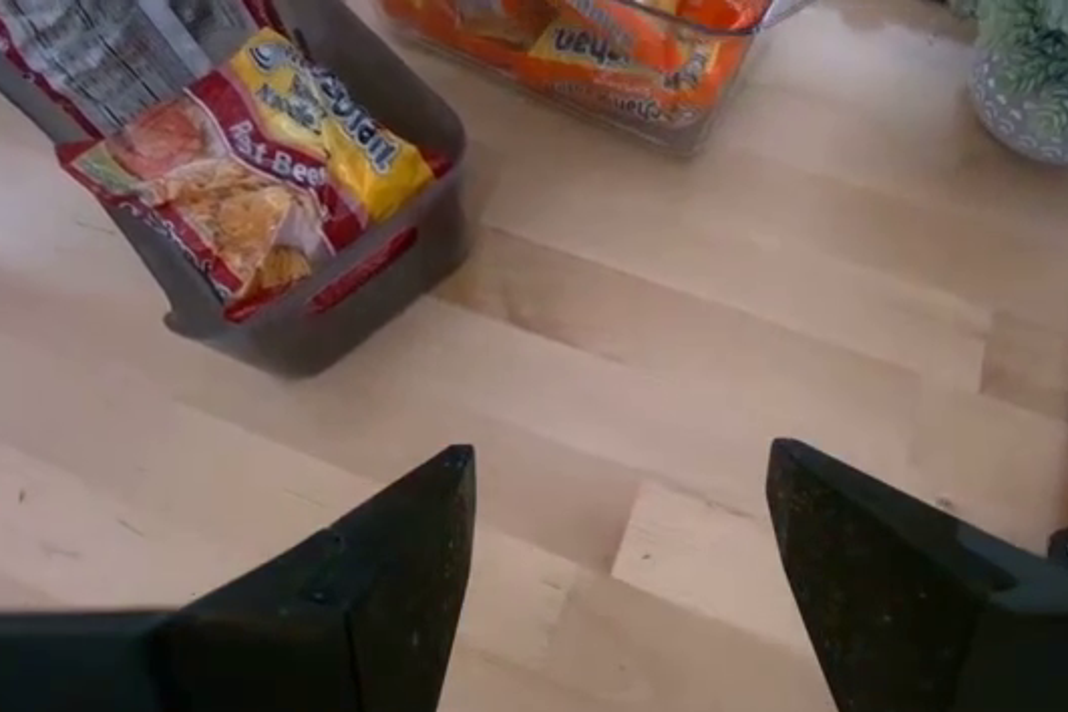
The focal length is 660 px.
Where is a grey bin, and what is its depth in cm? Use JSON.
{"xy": [290, 340], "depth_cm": 28.1}
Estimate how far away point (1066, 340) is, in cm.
32.4
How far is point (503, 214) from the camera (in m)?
0.348
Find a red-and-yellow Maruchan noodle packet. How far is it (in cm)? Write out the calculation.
Position in the image: (264, 169)
Opposite edges: (175, 242), (330, 73)
Apparent size = sqrt((330 - 175)**2 + (242 - 73)**2) = 229 px
Real size ~ 9.7 cm
Depth = focal length * real size / apparent size = 660 * 9.7 / 229 = 28.0 cm
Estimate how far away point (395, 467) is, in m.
0.303
